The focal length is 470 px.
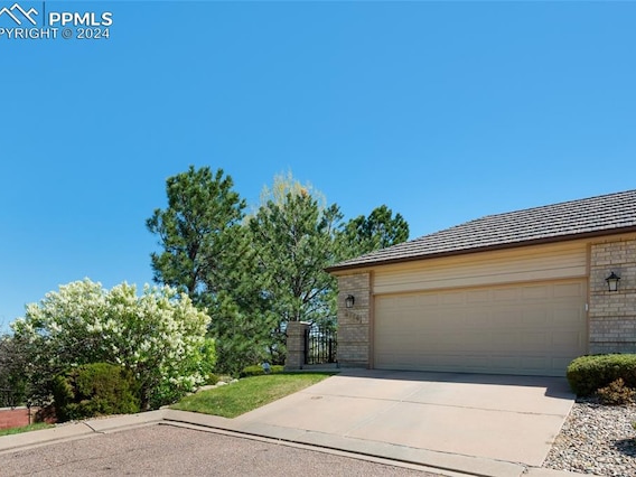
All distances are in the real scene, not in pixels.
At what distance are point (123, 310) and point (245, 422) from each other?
4010 millimetres

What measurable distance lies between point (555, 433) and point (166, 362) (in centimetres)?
764

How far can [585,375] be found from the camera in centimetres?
764

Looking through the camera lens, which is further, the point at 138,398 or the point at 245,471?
the point at 138,398

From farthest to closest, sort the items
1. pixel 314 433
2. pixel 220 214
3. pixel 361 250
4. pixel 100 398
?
pixel 361 250 → pixel 220 214 → pixel 100 398 → pixel 314 433

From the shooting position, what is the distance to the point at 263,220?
2198 cm

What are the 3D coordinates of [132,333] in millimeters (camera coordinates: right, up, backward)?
(-3973, -2030, -10109)

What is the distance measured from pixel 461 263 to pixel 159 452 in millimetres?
8323

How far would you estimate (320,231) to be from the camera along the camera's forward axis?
22426mm

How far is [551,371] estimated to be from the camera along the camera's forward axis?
1009cm

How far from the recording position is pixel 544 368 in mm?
10206

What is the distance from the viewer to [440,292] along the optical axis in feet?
39.9

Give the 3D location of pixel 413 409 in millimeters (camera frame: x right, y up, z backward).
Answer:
(1600, -2852, -7746)

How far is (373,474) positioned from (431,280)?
25.6 ft

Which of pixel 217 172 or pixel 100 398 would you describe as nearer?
pixel 100 398

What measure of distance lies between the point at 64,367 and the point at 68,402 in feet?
5.76

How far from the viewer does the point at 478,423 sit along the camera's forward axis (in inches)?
262

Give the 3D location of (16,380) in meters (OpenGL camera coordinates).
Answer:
(-6.36, -2.98, -9.99)

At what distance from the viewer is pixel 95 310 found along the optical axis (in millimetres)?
10051

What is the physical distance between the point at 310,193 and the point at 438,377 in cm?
1584

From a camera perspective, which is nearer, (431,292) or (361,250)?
(431,292)

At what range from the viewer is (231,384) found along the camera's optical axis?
435 inches

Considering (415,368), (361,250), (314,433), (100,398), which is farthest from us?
(361,250)
